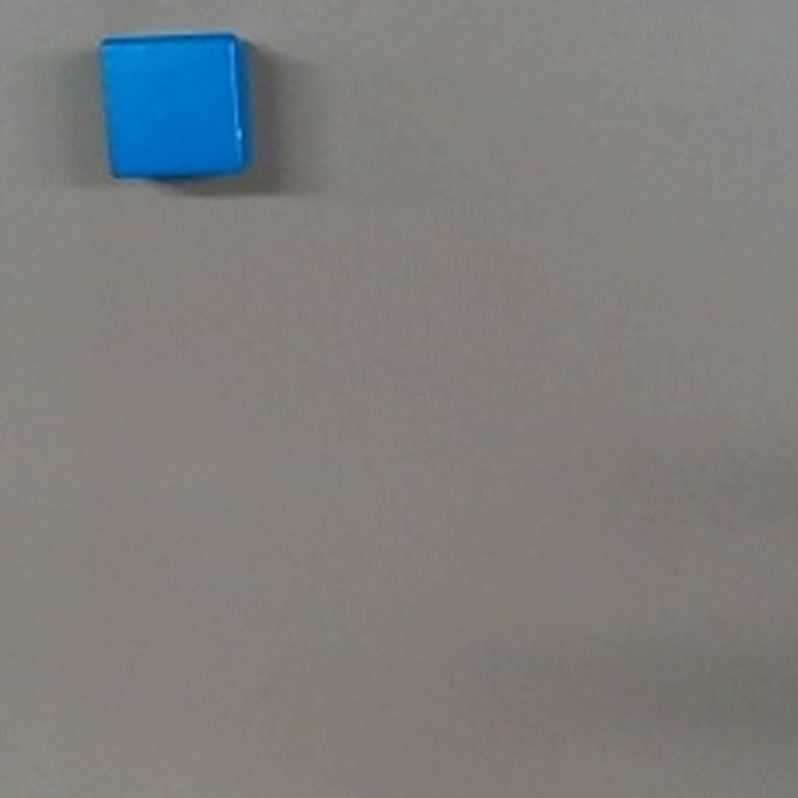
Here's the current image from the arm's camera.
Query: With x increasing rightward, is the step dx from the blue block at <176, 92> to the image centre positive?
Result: Yes
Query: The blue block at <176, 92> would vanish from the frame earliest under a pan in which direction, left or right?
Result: Right
